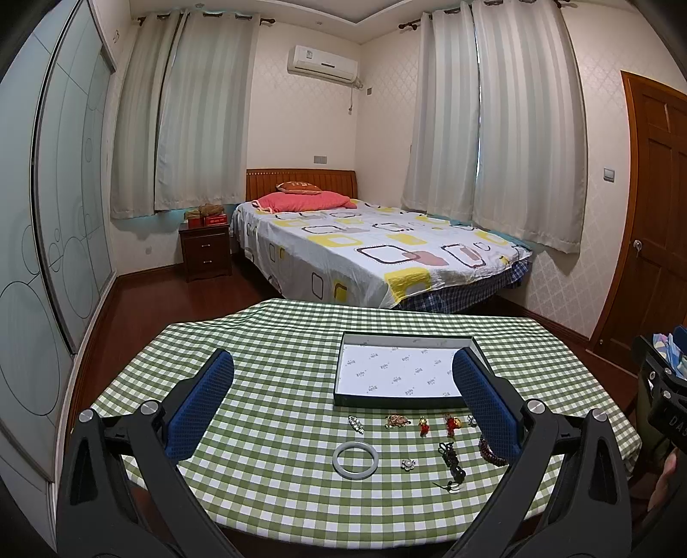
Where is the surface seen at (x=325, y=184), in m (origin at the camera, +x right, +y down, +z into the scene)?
(-0.215, -1.081, 2.963)

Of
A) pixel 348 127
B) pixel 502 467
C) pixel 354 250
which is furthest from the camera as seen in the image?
pixel 348 127

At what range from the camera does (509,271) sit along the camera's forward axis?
57.56 inches

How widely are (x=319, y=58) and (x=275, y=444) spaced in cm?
334.6

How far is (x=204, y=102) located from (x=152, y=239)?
1413mm

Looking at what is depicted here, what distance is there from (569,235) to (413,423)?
5.727 feet

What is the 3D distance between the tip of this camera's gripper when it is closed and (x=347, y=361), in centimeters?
46.8

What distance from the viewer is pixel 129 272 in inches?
79.32

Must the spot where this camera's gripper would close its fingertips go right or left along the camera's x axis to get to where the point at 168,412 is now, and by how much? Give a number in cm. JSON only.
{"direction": "left", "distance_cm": 5.8}

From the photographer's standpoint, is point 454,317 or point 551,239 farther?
point 551,239

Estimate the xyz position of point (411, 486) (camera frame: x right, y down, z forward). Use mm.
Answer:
(98, 306, 288)

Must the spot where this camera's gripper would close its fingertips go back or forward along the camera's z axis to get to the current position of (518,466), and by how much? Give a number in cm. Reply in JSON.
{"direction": "back", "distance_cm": 8.7}

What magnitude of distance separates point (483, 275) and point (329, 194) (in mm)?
1783

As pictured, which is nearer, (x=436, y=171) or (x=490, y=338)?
(x=490, y=338)

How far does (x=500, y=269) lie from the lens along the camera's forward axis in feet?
4.466

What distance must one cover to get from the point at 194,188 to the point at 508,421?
8.710ft

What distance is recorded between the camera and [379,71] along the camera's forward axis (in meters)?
2.464

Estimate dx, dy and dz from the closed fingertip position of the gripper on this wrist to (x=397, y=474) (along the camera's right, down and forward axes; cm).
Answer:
(8.0, 26.2, 18.0)

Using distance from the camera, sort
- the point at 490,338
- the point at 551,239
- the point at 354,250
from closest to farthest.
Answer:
the point at 490,338, the point at 354,250, the point at 551,239

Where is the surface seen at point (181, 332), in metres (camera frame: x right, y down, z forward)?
(-0.441, 0.151, 0.612)

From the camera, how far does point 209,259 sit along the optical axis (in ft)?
7.080

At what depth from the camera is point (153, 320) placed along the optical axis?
4.904 ft

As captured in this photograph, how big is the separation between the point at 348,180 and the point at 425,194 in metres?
1.161

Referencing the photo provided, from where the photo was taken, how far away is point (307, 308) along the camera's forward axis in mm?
833

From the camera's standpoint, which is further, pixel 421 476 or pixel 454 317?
pixel 454 317

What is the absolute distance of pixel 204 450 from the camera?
1.034 feet

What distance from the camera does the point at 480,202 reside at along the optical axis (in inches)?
73.89
